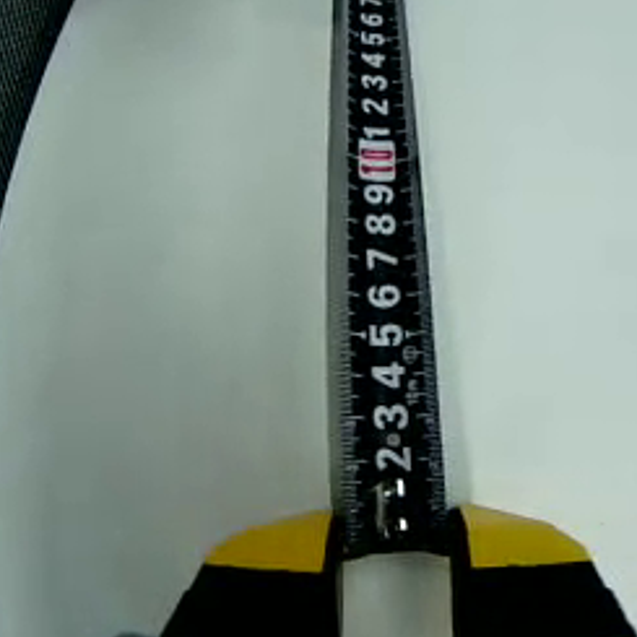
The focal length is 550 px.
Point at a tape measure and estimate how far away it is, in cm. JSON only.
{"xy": [388, 466], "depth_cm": 11.7}
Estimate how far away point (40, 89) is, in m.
0.188
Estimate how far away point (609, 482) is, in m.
0.128
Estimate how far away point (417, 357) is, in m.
0.128
